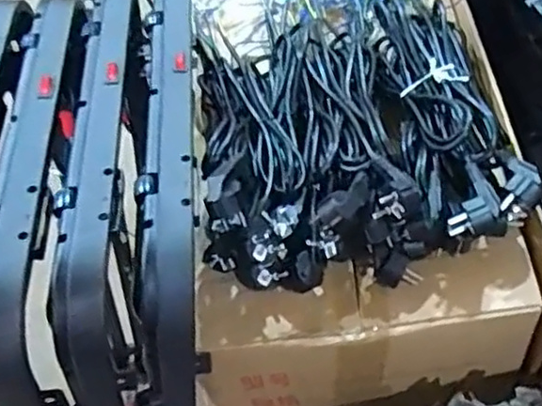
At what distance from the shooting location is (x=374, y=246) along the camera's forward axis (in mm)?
609

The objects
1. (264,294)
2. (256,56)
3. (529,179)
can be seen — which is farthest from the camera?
(256,56)

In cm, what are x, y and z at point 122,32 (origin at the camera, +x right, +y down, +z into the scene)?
(-16.1, -19.0, 75.3)

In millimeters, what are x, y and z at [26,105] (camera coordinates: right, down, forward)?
(-237, -97, 684)

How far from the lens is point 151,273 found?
0.583 m

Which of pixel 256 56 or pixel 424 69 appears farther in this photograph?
pixel 256 56

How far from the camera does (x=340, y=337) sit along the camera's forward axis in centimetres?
61.3

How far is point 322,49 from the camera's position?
79.3 cm

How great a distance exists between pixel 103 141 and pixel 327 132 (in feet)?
0.736

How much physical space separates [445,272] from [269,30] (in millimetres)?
425

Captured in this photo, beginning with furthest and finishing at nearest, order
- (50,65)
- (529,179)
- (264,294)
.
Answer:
1. (50,65)
2. (264,294)
3. (529,179)

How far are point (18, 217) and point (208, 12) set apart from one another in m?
0.438

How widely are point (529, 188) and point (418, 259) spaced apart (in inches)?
5.09

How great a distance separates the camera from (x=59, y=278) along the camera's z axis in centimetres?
57.5

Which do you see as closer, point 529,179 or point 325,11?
point 529,179

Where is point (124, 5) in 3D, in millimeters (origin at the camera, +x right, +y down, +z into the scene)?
(-161, -223, 763)

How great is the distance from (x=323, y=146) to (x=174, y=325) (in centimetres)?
22.9

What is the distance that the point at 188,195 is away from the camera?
1.925 feet

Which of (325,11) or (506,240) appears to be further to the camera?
(325,11)

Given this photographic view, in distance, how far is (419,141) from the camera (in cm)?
66.0

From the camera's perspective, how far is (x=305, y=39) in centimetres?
77.9

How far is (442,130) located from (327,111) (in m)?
0.131

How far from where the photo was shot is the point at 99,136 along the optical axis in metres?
0.652
